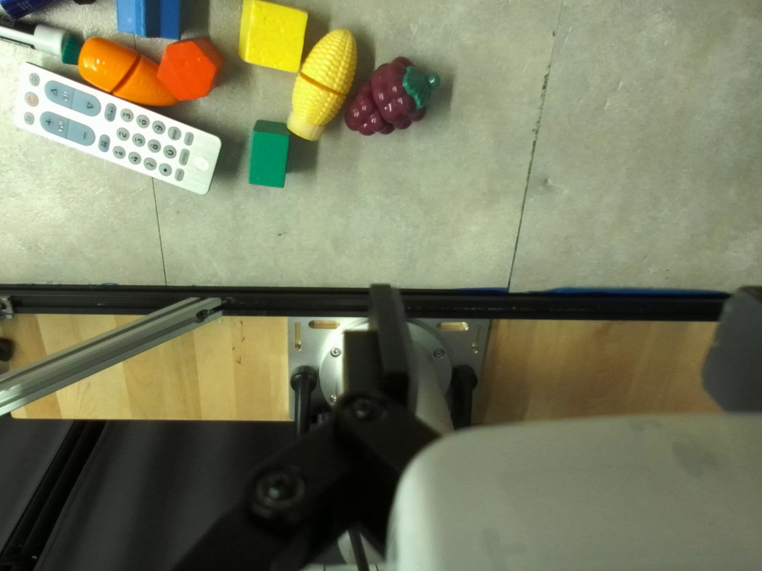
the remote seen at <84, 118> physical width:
4.6 cm
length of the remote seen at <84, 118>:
14.9 cm
